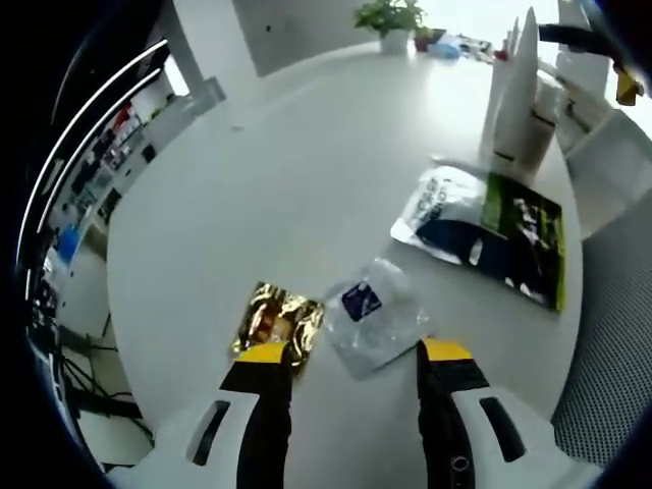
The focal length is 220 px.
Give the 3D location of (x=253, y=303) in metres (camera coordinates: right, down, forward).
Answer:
(-0.073, 0.041, 0.154)

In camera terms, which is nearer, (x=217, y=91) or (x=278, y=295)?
(x=278, y=295)

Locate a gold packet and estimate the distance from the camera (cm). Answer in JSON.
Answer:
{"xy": [277, 319], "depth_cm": 14.4}

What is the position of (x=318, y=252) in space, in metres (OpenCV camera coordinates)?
(-0.022, 0.001, 0.166)

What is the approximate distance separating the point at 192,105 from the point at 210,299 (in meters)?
1.14

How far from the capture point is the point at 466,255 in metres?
0.14

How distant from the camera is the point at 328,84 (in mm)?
409

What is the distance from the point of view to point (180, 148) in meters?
0.44

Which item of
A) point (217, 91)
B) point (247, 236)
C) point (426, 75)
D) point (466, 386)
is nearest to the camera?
point (466, 386)

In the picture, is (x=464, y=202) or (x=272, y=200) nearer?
(x=464, y=202)

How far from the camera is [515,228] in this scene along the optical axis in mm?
139

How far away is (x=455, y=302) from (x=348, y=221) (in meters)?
0.10

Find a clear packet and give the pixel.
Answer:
[371, 321]

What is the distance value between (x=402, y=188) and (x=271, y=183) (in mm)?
142

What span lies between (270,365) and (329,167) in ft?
0.65

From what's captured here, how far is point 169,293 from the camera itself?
0.577ft

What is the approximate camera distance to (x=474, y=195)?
6.42 inches

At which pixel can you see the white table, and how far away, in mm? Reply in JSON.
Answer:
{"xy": [306, 163], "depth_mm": 231}

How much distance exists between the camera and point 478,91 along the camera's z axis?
30.5 centimetres

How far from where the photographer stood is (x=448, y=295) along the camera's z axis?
0.427ft
